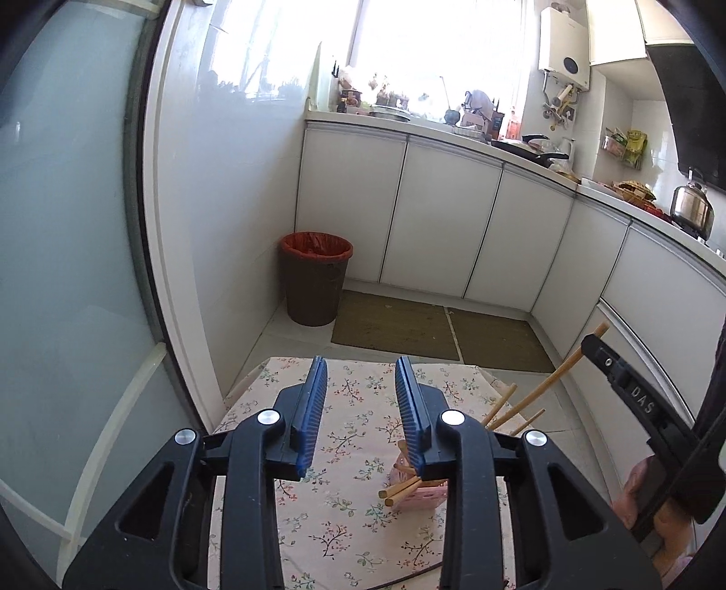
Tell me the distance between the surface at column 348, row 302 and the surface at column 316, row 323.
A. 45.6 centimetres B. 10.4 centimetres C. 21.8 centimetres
C. 21.8 centimetres
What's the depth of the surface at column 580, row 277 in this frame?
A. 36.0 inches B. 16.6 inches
A. 36.0 inches
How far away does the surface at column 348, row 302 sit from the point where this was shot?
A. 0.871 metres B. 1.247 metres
B. 1.247 metres
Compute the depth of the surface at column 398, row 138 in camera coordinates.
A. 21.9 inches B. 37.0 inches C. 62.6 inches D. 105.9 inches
B. 37.0 inches
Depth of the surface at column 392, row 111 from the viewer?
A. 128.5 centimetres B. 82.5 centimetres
A. 128.5 centimetres
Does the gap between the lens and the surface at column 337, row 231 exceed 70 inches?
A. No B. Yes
A. No
